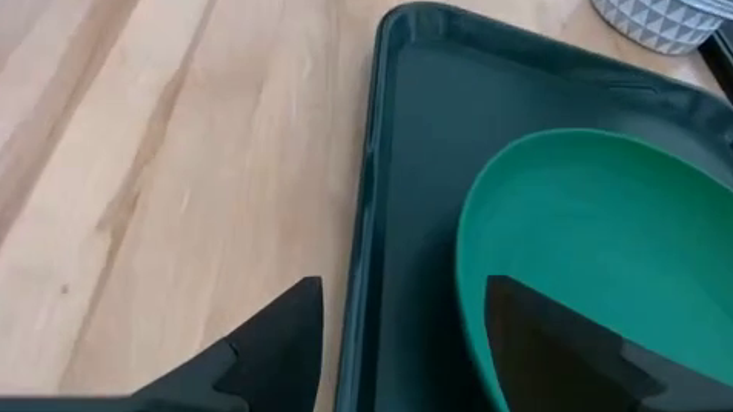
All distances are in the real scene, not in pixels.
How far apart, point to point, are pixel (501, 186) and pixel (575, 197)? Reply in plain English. From pixel (501, 186) to pixel (575, 197) it is 6.3 centimetres.
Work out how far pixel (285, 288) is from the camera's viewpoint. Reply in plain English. Pixel (285, 288) has a depth from the camera of 23.7 centimetres.
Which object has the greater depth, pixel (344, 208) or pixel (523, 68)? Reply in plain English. For pixel (344, 208) versus pixel (523, 68), the deeper object is pixel (523, 68).
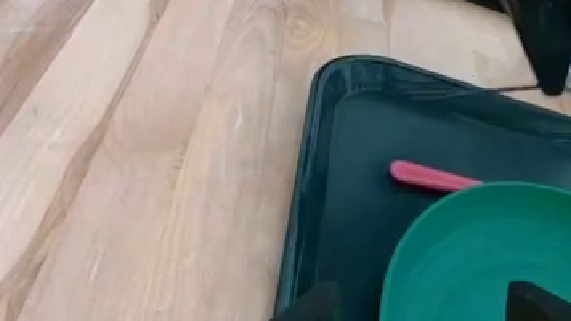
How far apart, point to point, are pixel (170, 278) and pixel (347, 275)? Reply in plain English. From pixel (170, 278) to pixel (347, 275) it is 9.2 centimetres.
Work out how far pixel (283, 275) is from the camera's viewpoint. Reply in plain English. Pixel (283, 275) has a depth from the camera of 25.1 centimetres.
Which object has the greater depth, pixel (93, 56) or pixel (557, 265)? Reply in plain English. For pixel (93, 56) versus pixel (557, 265), the deeper object is pixel (93, 56).
